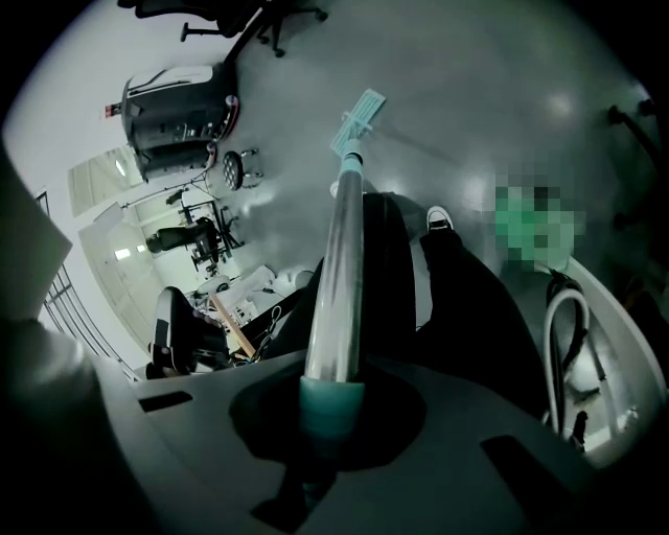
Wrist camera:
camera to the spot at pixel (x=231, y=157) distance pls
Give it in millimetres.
965 millimeters

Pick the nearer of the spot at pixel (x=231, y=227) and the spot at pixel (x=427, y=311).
the spot at pixel (x=427, y=311)

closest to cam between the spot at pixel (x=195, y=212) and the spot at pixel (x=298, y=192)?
the spot at pixel (x=298, y=192)

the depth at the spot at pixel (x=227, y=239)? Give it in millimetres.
2093 millimeters

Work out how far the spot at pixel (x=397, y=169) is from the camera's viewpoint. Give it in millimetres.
603 millimeters

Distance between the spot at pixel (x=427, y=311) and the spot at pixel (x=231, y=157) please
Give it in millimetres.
1778 millimeters

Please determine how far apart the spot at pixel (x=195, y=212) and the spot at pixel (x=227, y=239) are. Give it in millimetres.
1098 millimeters

